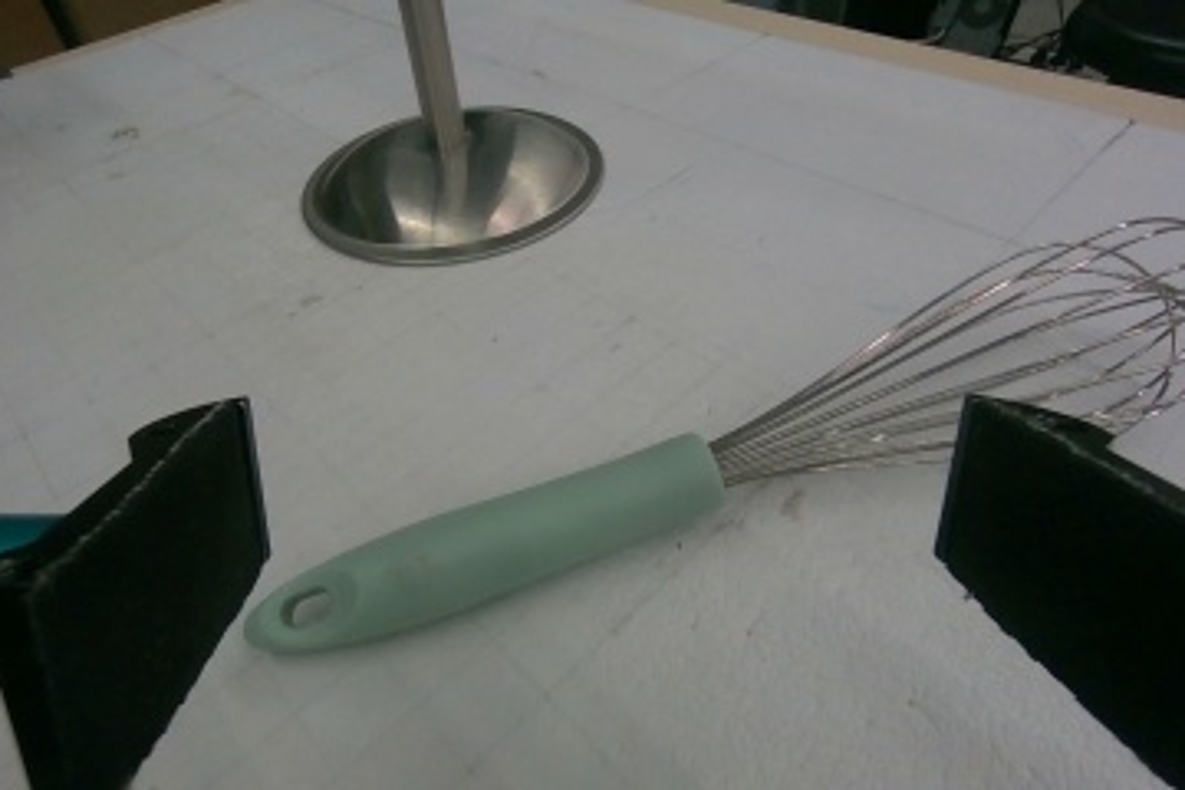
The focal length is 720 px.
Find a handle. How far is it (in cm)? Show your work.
Pixel: (485, 544)
Edge pixels: (244, 633), (718, 475)
Size in the image = sqrt((718 - 244)^2 + (633 - 475)^2) = 500 px
True size: about 12.5 cm
Depth = focal length * true size / size in the image = 720 * 12.5 / 500 = 18.0 cm
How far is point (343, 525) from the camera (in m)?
0.209
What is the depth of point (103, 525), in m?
0.062
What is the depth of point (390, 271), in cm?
29.7
